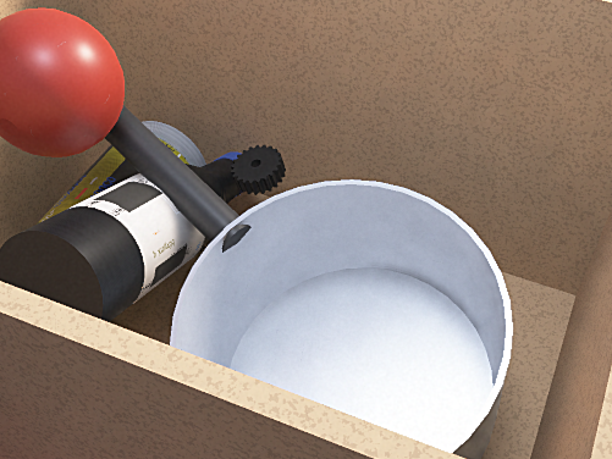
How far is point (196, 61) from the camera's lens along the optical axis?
0.564 metres

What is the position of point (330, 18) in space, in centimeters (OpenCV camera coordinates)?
(1.5, -12.7, 49.4)

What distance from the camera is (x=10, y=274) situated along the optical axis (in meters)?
0.395

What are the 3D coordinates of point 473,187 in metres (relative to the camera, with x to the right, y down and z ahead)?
(0.110, -0.028, 0.535)

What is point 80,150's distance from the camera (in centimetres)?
43.8

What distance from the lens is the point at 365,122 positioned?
1.761 feet

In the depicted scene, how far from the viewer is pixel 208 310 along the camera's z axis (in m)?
0.453

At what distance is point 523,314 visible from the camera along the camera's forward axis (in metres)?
0.550

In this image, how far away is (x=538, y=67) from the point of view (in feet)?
1.501

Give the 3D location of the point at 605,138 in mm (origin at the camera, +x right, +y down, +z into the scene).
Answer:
(174, -53, 469)

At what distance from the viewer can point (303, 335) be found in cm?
50.0

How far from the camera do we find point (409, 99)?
0.509 meters
